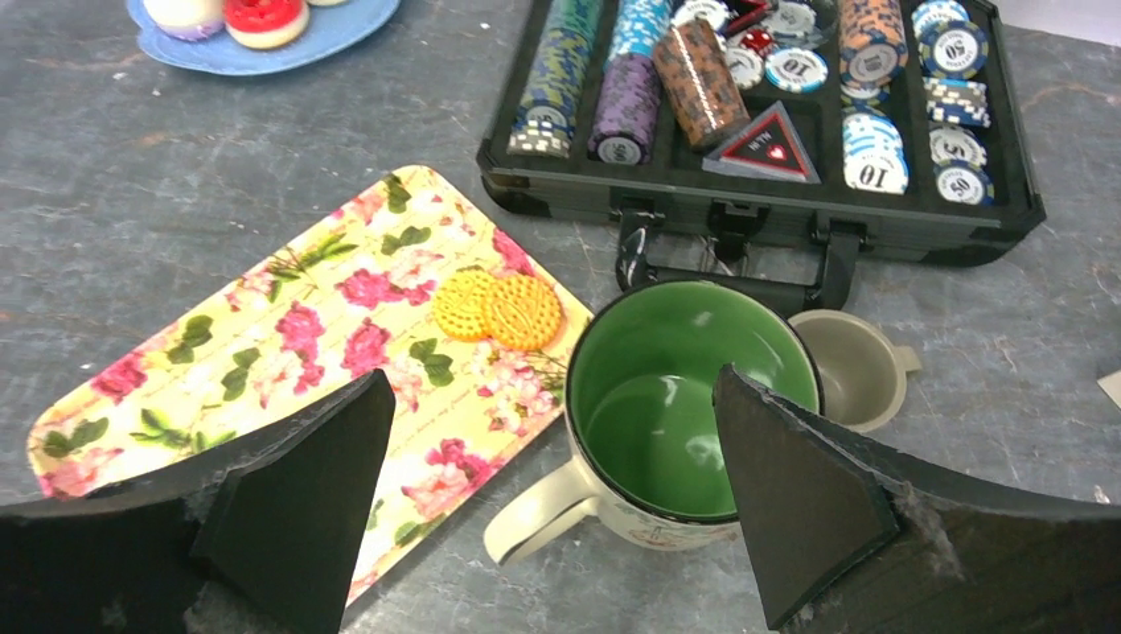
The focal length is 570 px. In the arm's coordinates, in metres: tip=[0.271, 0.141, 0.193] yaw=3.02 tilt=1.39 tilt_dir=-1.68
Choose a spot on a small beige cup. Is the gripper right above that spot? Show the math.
Small beige cup: pixel (866, 366)
Where the gripper would land: (566, 469)
Gap right in the picture: about 0.157 m
Gap up in the picture: about 0.065 m
Picture right, in the arm's axes = (cos(yaw), sin(yaw)) = (cos(3.02), sin(3.02)) = (-0.993, 0.121)
Picture up, in the arm's axes = (-sin(yaw), cos(yaw)) = (-0.121, -0.993)
Move = gap right * picture right + gap up * picture up = 0.157 * (-0.993, 0.121) + 0.065 * (-0.121, -0.993) = (-0.164, -0.046) m
Target = tip + move = (0.271, 0.141) + (-0.164, -0.046) = (0.107, 0.095) m
Distance to move = sqrt((-0.164)^2 + (-0.046)^2) = 0.170 m
Lined up (within 0.02 m)? 0.170 >= 0.02, so no
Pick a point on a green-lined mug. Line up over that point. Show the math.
Green-lined mug: pixel (644, 476)
Where the gripper would land: (566, 469)
Gap right in the picture: about 0.039 m
Gap up in the picture: about 0.018 m
Picture right, in the arm's axes = (cos(yaw), sin(yaw)) = (cos(3.02), sin(3.02)) = (-0.993, 0.121)
Picture up, in the arm's axes = (-sin(yaw), cos(yaw)) = (-0.121, -0.993)
Move = gap right * picture right + gap up * picture up = 0.039 * (-0.993, 0.121) + 0.018 * (-0.121, -0.993) = (-0.041, -0.013) m
Target = tip + move = (0.271, 0.141) + (-0.041, -0.013) = (0.230, 0.128) m
Distance to move = sqrt((-0.041)^2 + (-0.013)^2) = 0.043 m
Lined up before the move (within 0.02 m)? 0.043 >= 0.02, so no
